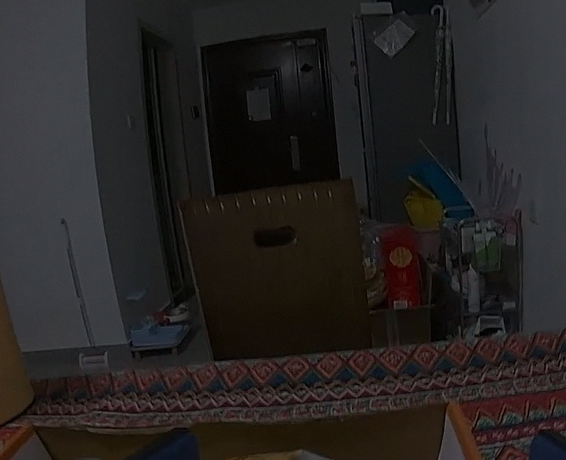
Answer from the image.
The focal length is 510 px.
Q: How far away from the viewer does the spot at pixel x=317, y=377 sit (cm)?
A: Roughly 53 centimeters
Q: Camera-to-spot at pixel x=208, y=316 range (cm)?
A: Roughly 109 centimeters
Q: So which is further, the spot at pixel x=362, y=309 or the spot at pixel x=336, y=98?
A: The spot at pixel x=336, y=98
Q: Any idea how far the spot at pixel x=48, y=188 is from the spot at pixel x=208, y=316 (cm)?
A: Roughly 202 centimeters
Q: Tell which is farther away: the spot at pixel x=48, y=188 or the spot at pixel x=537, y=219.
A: The spot at pixel x=48, y=188
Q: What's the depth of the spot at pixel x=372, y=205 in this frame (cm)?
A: Roughly 304 centimeters
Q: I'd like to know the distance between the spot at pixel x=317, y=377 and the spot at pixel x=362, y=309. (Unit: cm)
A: Roughly 62 centimeters
